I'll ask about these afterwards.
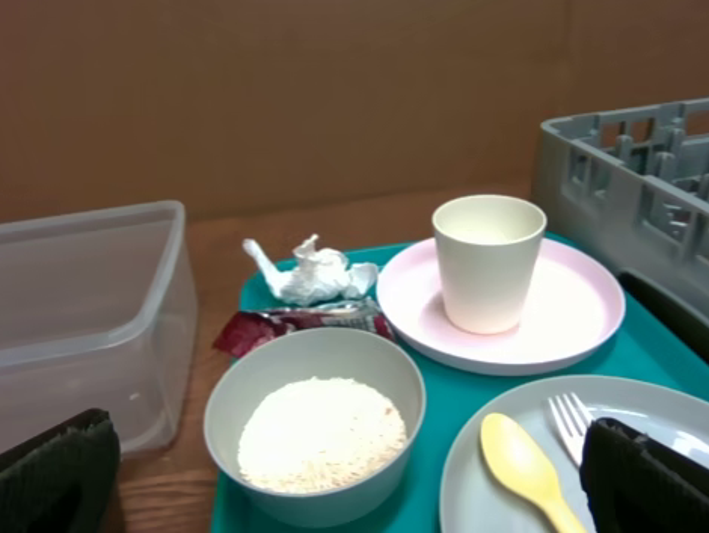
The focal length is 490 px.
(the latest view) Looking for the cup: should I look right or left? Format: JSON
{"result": "right"}
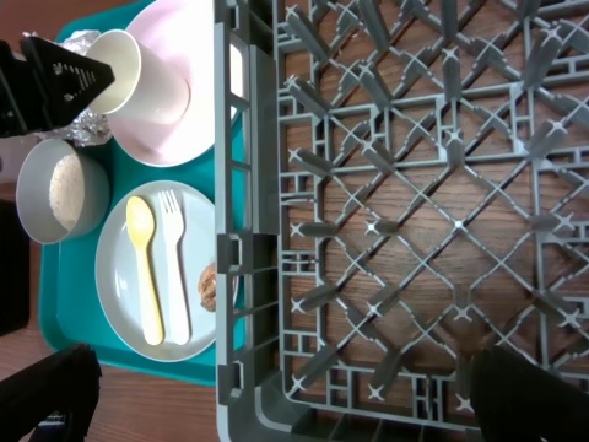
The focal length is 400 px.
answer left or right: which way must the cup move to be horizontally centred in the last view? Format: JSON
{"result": "right"}
